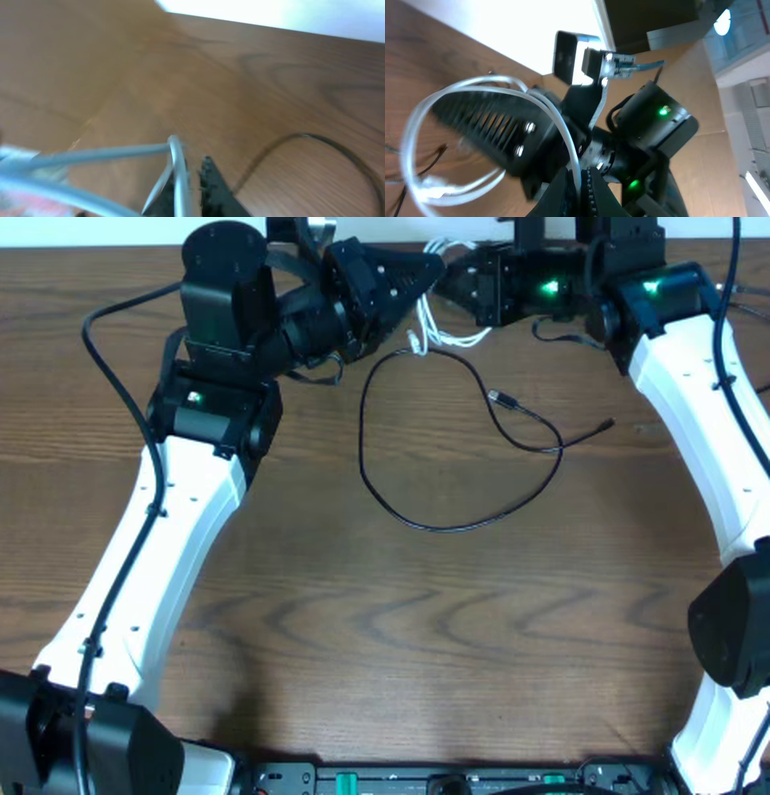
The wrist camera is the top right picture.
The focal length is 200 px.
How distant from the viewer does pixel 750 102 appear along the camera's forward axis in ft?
8.867

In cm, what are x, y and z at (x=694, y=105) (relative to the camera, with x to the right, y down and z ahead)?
(48.8, -1.2, 81.6)

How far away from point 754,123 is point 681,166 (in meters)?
2.758

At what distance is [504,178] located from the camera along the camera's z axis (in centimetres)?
59.6

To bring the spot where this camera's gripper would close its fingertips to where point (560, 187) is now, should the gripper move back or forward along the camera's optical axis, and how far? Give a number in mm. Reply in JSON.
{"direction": "back", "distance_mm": 24}

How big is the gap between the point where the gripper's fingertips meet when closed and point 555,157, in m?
0.058

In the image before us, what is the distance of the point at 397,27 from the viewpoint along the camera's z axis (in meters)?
0.373

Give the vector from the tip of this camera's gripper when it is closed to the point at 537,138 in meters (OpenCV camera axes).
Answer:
(-0.029, -0.012, 0.047)

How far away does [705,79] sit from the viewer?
2.689 feet

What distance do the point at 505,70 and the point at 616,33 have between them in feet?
1.649

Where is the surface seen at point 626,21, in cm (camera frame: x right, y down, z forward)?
(19.8, -36.2, 80.8)

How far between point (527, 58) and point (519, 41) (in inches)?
5.74

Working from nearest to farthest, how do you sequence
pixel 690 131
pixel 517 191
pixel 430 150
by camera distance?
pixel 690 131, pixel 430 150, pixel 517 191

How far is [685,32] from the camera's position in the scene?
2.941 feet

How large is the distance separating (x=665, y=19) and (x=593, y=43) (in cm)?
86.3

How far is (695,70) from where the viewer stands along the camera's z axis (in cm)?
83.3

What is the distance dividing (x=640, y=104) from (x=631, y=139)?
0.037 meters

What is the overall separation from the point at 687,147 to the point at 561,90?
24.33 inches

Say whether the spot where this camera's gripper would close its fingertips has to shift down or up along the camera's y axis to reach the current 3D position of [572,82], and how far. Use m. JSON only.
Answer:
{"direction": "up", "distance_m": 0.055}

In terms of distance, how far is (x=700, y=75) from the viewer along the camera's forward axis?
82.6 cm

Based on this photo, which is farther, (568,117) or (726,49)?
(726,49)

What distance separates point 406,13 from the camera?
1.291ft

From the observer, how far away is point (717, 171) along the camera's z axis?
0.766 meters

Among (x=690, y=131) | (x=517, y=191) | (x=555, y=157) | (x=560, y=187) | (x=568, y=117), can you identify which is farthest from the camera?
(x=517, y=191)

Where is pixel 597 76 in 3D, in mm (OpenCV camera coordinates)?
(14, -24, 150)

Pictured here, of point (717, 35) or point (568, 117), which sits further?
point (717, 35)
